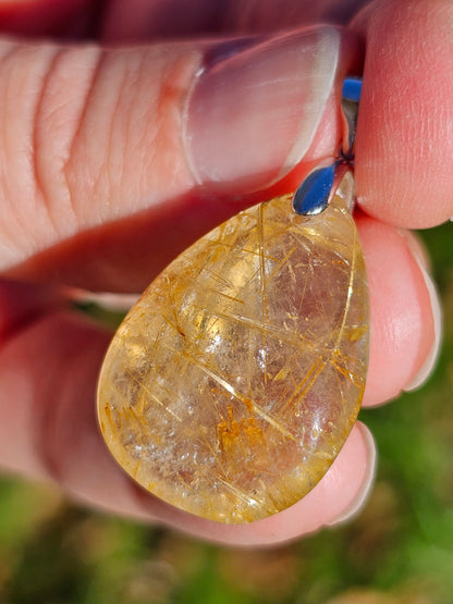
### Check which of pixel column 309, row 139 and pixel column 88, row 432 is farther from the camera.
pixel column 88, row 432

### For this image, determine the depth of the pendant located at column 245, row 360. (in centimetres)
8.5

### depth from camera for the silver bail located at column 329, row 174
(in centimetres)
8.9

### Estimate the distance from the camera to pixel column 394, row 119. (in centimetres)
8.7

